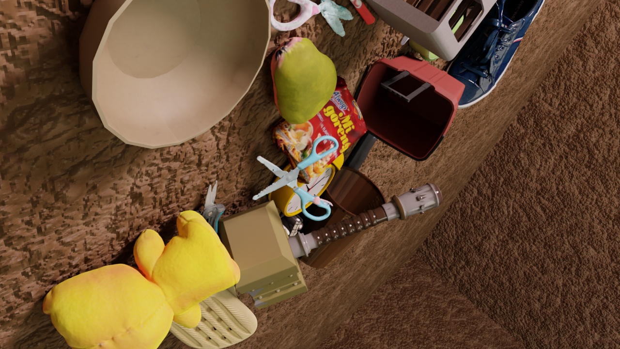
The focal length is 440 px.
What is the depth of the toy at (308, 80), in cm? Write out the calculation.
Opposite edges: (300, 37), (300, 123)
Physical span ~ 9.7 cm
Span in the image = 123 - 37 = 86 px
Distance = focal length * physical span / span in the image = 440 * 9.7 / 86 = 49.6 cm
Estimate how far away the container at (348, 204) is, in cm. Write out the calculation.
Opposite edges: (367, 176), (306, 264)
Physical span ~ 20.1 cm
Span in the image = sqrt((367 - 306)**2 + (264 - 176)**2) = 107 px
Distance = focal length * physical span / span in the image = 440 * 20.1 / 107 = 82.7 cm
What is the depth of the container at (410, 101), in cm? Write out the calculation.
Opposite edges: (363, 79), (450, 126)
Physical span ~ 14.7 cm
Span in the image = sqrt((450 - 363)**2 + (126 - 79)**2) = 99 px
Distance = focal length * physical span / span in the image = 440 * 14.7 / 99 = 65.3 cm
